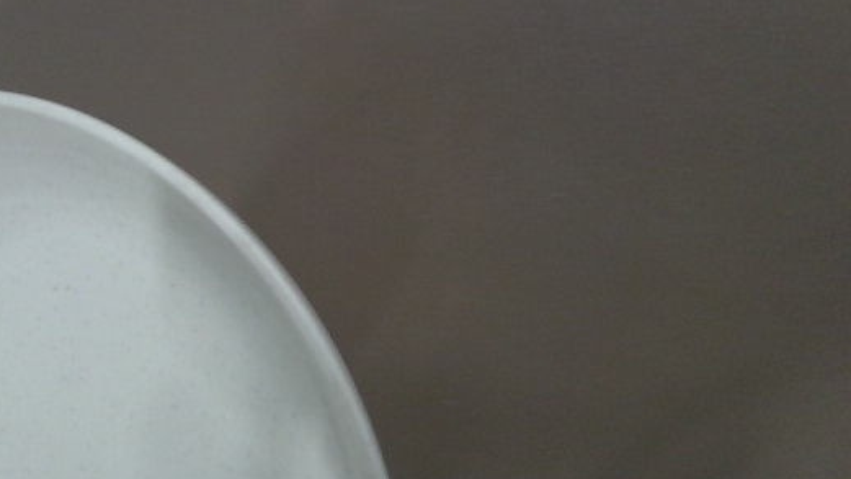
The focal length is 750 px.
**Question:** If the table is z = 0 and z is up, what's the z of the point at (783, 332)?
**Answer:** Approximately 0.0 centimeters

